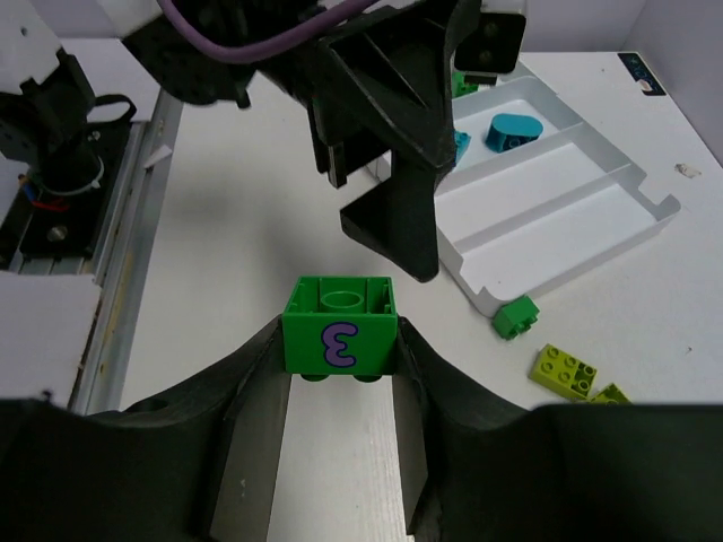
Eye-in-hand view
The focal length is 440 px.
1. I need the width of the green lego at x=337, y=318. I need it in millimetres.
33 mm.
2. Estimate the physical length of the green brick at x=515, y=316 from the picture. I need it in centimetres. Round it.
4 cm.
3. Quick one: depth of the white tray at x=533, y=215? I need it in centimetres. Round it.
49 cm.
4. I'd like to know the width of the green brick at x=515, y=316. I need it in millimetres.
29 mm.
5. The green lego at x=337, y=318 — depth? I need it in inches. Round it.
5 in.
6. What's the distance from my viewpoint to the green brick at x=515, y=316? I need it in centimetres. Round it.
40 cm.
